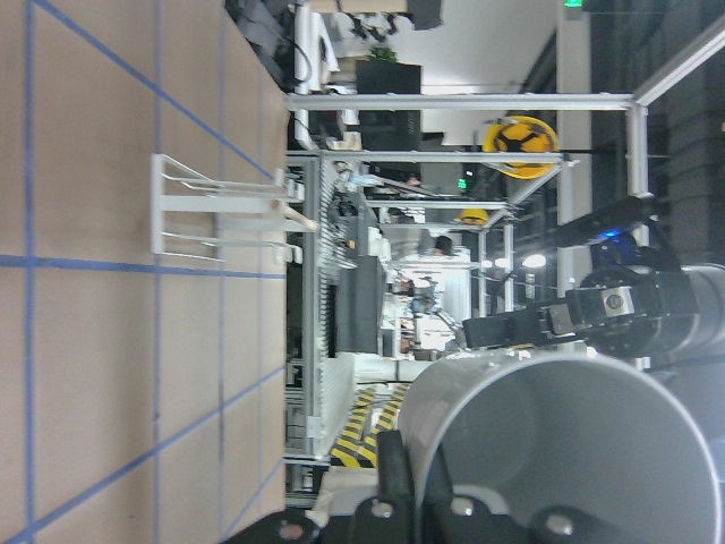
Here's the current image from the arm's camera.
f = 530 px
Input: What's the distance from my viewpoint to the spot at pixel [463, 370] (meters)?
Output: 0.153 meters
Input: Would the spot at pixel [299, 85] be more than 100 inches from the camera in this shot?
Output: no
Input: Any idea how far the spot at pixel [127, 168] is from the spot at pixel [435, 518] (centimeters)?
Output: 62.5 centimeters
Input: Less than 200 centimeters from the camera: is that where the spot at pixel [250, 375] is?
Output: yes
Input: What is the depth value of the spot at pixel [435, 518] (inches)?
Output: 4.4 inches
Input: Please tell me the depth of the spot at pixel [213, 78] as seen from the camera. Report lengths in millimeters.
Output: 895 millimeters
